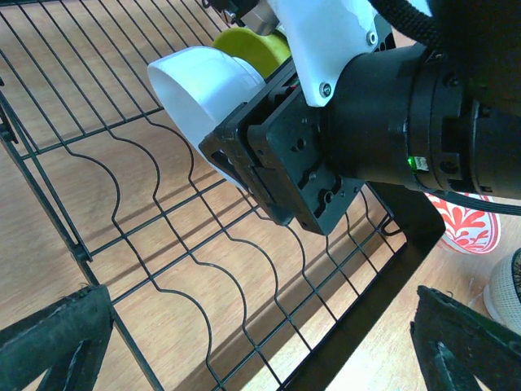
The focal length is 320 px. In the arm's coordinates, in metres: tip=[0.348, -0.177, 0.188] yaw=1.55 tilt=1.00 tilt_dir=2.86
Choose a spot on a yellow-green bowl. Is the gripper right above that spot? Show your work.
Yellow-green bowl: pixel (264, 53)
Going straight down, the gripper lands at: (173, 341)
Error right in the image ~ 0.027 m
Error up in the image ~ 0.202 m
Image right, in the arm's axes = (cos(yaw), sin(yaw)) = (cos(1.55), sin(1.55)) = (0.021, 1.000)
Image up, in the arm's axes = (-sin(yaw), cos(yaw)) = (-1.000, 0.021)
Move = error right * image right + error up * image up = 0.027 * (0.021, 1.000) + 0.202 * (-1.000, 0.021) = (-0.201, 0.031) m
New position = tip + move = (0.348, -0.177) + (-0.201, 0.031) = (0.147, -0.146) m
Distance to move = sqrt((-0.201)**2 + 0.031**2) = 0.203 m
Lined up (within 0.02 m)? 0.203 >= 0.02, so no
